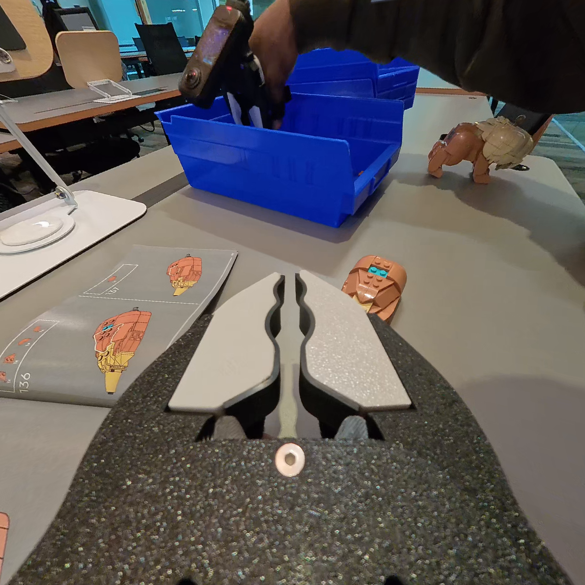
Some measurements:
Input: Find the distance between the surface at (193,345) and the camera.
Output: Around 8.2 centimetres
Input: Out of the surface at (400,418) and the surface at (323,42), which is closer in?
Output: The surface at (400,418)
Input: Work out whether the surface at (320,544) or the surface at (53,265) is the more distant one.
Output: The surface at (53,265)
Input: What is the direct line distance between the surface at (58,81) and the surface at (53,265)?
Output: Around 242.5 centimetres
